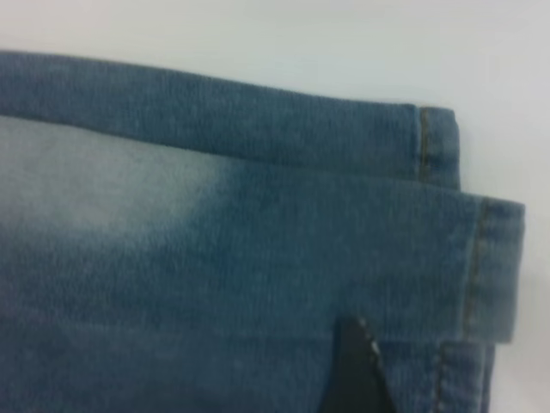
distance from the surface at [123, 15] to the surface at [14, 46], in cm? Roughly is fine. They're about 6 centimetres apart.
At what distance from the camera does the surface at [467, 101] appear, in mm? That's 267 millimetres.
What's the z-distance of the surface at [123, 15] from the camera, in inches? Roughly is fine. Approximately 11 inches.
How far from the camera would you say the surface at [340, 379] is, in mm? The surface at [340, 379] sits about 97 millimetres away.
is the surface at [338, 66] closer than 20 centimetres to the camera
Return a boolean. False
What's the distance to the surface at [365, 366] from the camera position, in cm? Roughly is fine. Close to 10 centimetres.
